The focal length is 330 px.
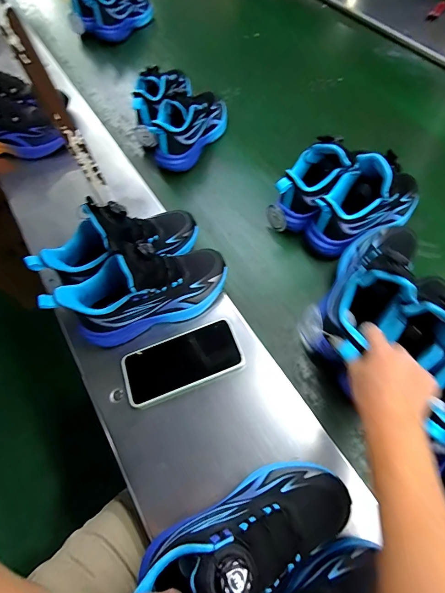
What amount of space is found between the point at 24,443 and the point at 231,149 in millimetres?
1386

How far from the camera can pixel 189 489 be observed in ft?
1.33

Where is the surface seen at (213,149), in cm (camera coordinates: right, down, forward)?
(-1.7, -31.3, 69.3)

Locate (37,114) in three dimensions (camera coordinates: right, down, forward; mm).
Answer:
(-368, -364, 668)

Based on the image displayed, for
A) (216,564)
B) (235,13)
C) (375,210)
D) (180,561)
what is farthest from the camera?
(235,13)

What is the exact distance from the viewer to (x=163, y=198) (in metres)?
0.69

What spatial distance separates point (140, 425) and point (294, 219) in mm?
395

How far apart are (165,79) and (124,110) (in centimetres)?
15.4

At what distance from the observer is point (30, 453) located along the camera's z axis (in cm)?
138.2

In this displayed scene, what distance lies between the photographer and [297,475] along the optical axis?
1.191 ft

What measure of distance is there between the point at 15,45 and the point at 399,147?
0.91m

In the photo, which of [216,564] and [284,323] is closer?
[216,564]

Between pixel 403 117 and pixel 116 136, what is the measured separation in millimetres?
716

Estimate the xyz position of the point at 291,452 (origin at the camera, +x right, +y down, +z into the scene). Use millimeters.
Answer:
(89, 196, 418)

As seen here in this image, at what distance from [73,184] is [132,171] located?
117 mm

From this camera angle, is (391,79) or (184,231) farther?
(391,79)

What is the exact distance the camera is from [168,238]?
508mm

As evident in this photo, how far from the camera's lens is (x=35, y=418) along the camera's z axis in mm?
1414

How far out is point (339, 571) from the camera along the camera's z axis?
1.038 ft

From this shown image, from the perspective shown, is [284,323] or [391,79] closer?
[284,323]

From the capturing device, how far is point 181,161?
65.9 cm

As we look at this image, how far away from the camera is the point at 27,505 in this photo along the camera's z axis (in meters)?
1.32

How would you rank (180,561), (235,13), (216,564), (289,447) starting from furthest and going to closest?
(235,13) → (289,447) → (180,561) → (216,564)
